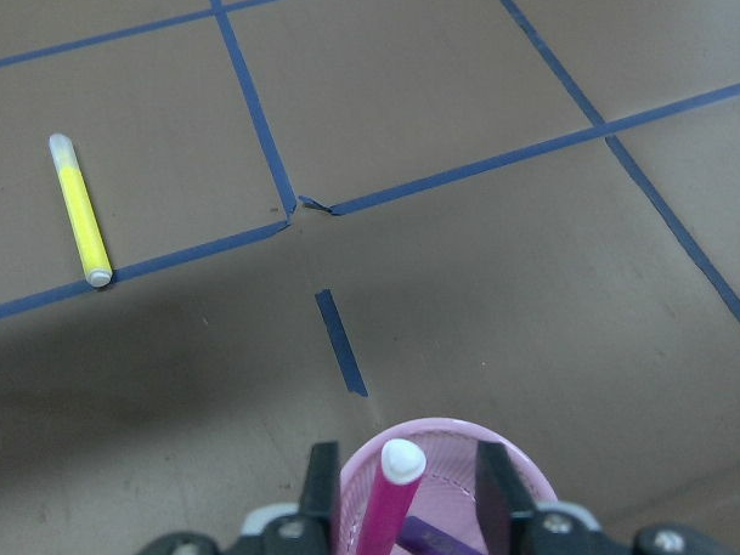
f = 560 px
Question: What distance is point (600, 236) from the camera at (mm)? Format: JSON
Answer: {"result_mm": 375}

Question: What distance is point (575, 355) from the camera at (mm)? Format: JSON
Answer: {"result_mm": 336}

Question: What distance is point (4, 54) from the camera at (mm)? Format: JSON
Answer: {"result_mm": 474}

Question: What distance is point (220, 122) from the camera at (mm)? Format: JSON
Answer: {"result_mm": 431}

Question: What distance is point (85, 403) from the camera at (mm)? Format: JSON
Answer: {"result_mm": 329}

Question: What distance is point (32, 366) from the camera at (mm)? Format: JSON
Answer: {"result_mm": 340}

